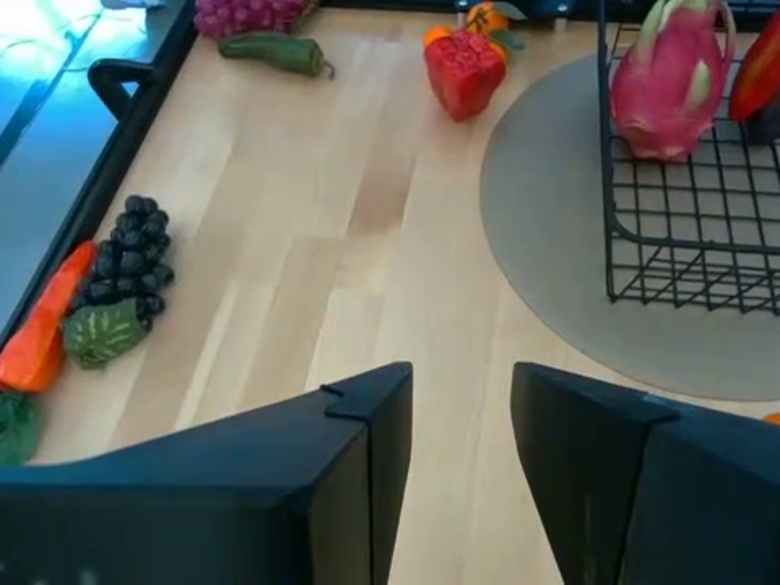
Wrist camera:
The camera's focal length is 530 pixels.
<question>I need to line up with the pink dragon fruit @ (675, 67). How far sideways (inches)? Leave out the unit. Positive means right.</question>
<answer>7.4</answer>
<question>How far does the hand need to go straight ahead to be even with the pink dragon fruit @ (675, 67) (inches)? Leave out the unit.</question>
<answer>13.6</answer>
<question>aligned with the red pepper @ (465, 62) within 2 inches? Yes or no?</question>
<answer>No</answer>
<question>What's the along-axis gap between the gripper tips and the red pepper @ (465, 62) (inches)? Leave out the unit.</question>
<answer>16.6</answer>
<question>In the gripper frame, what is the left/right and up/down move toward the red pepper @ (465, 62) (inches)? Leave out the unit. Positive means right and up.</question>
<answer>[1.2, 3.7]</answer>
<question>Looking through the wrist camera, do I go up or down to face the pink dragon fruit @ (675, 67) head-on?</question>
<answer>up</answer>
